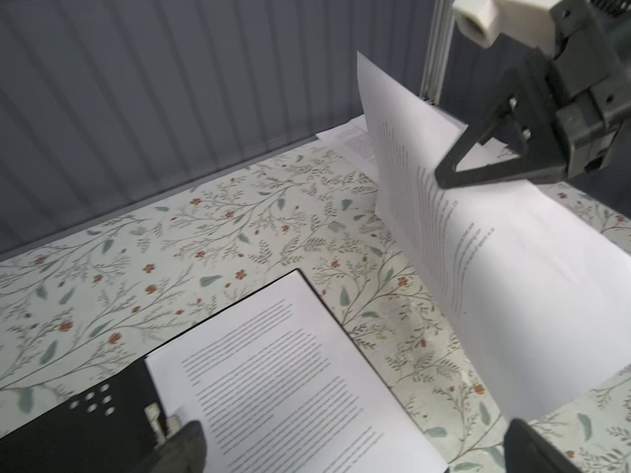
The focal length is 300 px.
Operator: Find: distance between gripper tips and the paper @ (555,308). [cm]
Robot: 15.0 centimeters
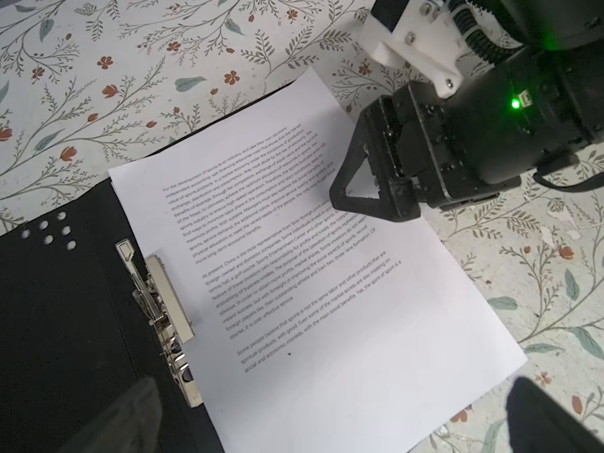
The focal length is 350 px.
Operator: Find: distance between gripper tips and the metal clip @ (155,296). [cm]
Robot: 23.4 centimeters
